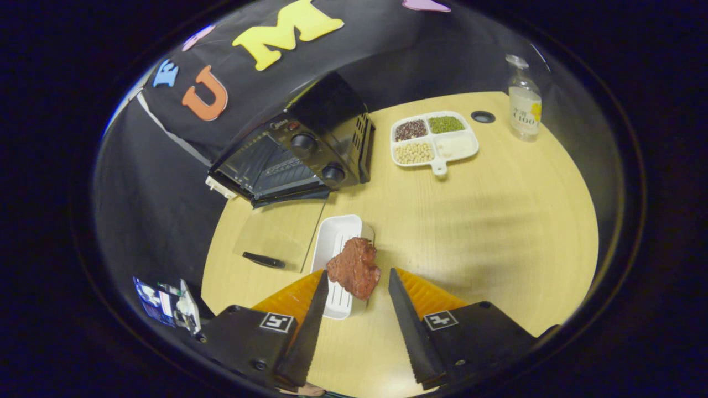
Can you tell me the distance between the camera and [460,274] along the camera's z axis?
17.7cm

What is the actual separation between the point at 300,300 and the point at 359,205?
223 mm

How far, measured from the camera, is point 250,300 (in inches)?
12.56

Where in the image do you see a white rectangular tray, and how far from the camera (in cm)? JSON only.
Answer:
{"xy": [336, 235], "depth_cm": 26.9}

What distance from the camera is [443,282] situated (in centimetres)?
18.2

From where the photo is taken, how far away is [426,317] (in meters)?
0.07

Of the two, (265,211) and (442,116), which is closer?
(442,116)

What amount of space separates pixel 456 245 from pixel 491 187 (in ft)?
0.36

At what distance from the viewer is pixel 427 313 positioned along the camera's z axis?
0.250ft

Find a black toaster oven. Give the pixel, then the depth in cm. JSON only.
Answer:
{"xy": [321, 138], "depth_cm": 21.0}

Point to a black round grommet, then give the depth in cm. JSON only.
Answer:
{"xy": [483, 116], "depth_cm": 26.1}

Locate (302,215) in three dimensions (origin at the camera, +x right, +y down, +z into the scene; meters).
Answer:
(-0.115, 0.020, 0.359)

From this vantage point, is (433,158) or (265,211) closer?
(433,158)

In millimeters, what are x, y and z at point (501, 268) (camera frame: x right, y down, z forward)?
(171, 85, 151)

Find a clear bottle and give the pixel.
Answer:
(524,102)

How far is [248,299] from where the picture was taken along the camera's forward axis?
32.4cm

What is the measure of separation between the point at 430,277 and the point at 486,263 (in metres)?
0.07

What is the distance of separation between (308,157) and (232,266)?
18.07 inches

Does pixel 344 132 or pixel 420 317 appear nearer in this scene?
pixel 420 317

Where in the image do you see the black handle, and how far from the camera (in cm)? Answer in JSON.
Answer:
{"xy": [264, 260], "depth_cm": 27.1}

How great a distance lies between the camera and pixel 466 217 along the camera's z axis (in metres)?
0.21

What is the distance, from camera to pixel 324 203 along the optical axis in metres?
0.34
